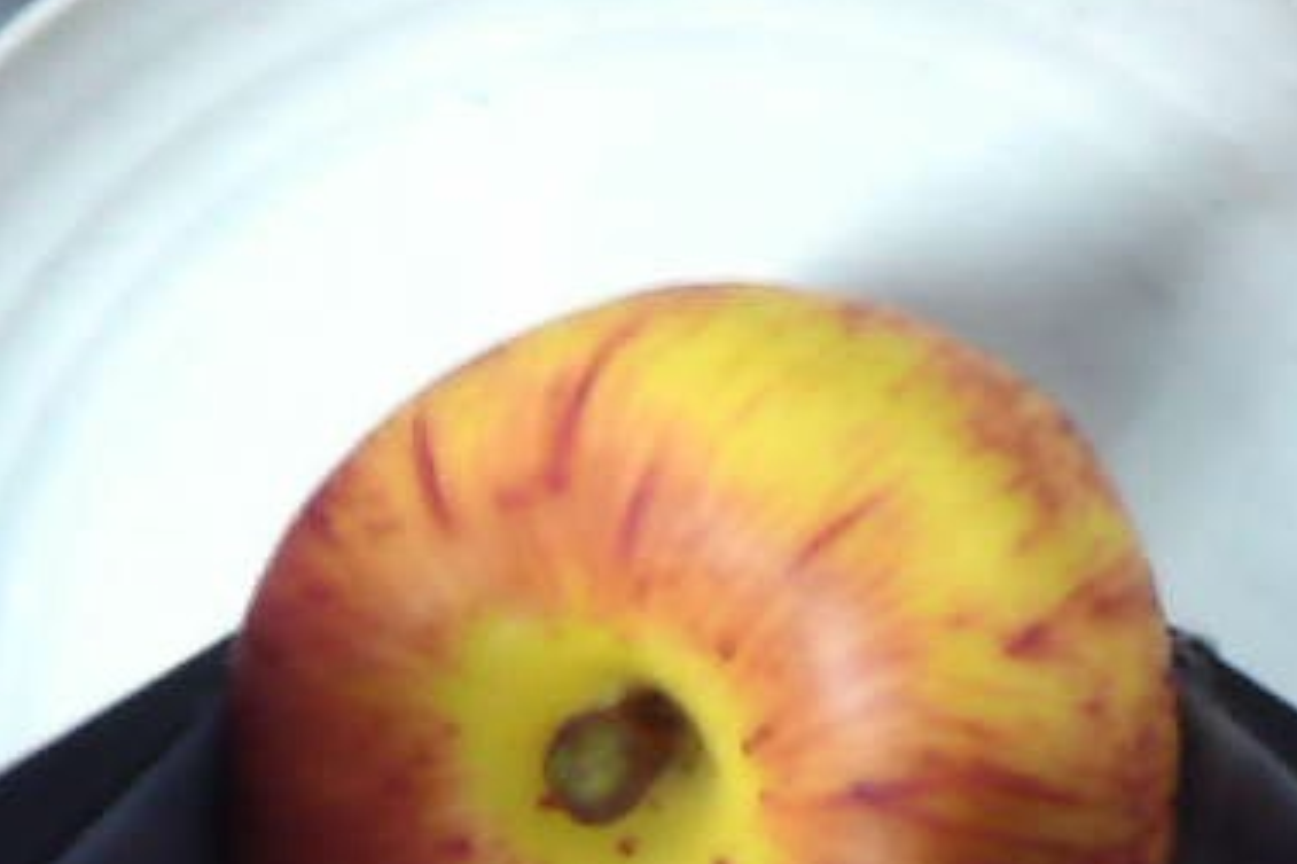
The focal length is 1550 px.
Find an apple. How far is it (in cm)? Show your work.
Location: (703, 700)
Endpoints: (232, 738), (1174, 738)
Span in the image = 1174 - 232 = 942 px
True span ≈ 6.1 cm
Depth = focal length · true span / span in the image = 1550 · 6.1 / 942 = 10.0 cm
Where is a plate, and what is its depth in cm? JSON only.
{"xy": [497, 63], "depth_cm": 17.7}
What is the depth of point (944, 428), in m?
0.098
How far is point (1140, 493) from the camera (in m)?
0.172
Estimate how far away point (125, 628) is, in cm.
17.1
